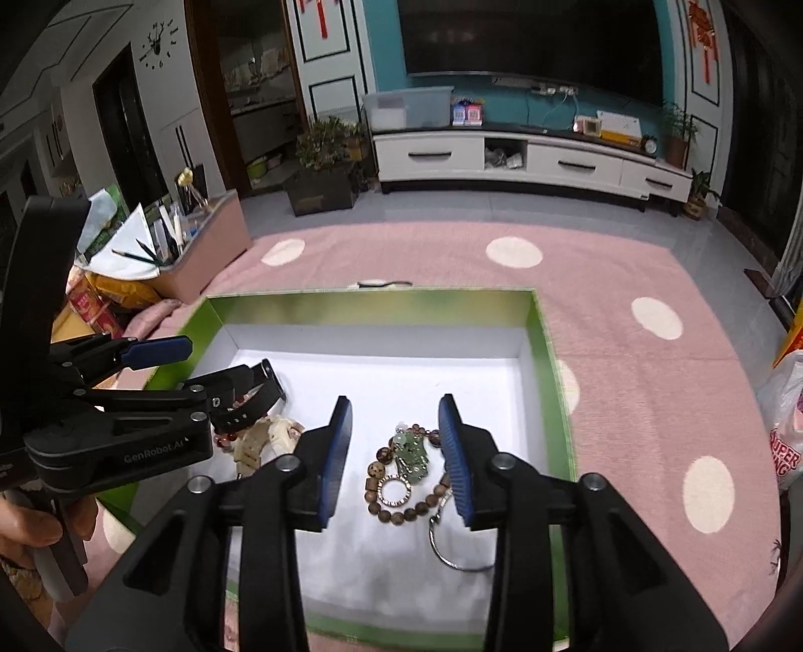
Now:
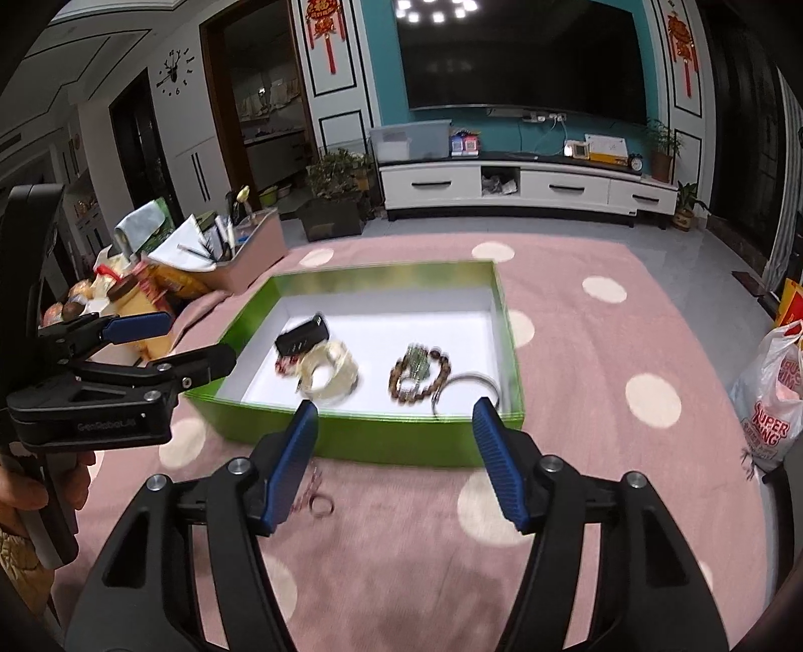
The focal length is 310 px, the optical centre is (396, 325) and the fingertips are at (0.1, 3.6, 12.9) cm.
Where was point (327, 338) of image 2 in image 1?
[281, 398]
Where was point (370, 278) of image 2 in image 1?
[349, 305]
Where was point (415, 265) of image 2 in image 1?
[416, 290]
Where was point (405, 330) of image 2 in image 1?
[396, 384]
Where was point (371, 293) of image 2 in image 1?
[350, 327]
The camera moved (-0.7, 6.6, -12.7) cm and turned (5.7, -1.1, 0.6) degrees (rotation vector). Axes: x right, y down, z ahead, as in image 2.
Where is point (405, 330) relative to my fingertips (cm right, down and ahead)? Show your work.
Match in image 1: (396, 384)
Lens distortion: small
Corrected for the turn = (396, 384) rotated by (-5.7, 1.1, -0.6) degrees = (403, 417)
Shift in y = 417 − 330 = 87 px
Pixels from centre = 417 − 325 = 92 px
Depth = (focal length × move down − pixels from centre × move ahead) / shift = (310 × 6.6 − 92 × (-12.7)) / 87 = (2046 − (-1168.4)) / 87 = 3214.4 / 87 = 36.9 cm
Right of the camera = (x − centre x) × depth / focal length = (405 − 396) × 36.9 / 310 = 1.1 cm
Down from the camera = (y − centre y) × depth / focal length = (330 − 325) × 36.9 / 310 = 0.6 cm
Offset = (right, down, depth) − fingertips = (1.1, 0.6, 36.9) − (0.1, 3.6, 12.9) = (1.0, -3.0, 24.0) cm
Between the fingers? no
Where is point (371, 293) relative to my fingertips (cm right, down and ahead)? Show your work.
Match in image 1: (350, 327)
Lens distortion: small
Corrected for the turn = (350, 327) rotated by (-5.7, 1.1, -0.6) degrees = (356, 358)
Shift in y = 358 − 293 = 65 px
Pixels from centre = 358 − 325 = 33 px
Depth = (focal length × move down − pixels from centre × move ahead) / shift = (310 × 6.6 − 33 × (-12.7)) / 65 = (2046 − (-419.1)) / 65 = 2465.1 / 65 = 37.9 cm
Right of the camera = (x − centre x) × depth / focal length = (371 − 396) × 37.9 / 310 = -3.1 cm
Down from the camera = (y − centre y) × depth / focal length = (293 − 325) × 37.9 / 310 = -3.9 cm
Offset = (right, down, depth) − fingertips = (-3.1, -3.9, 37.9) − (0.1, 3.6, 12.9) = (-3.2, -7.5, 25.0) cm
Between the fingers? no
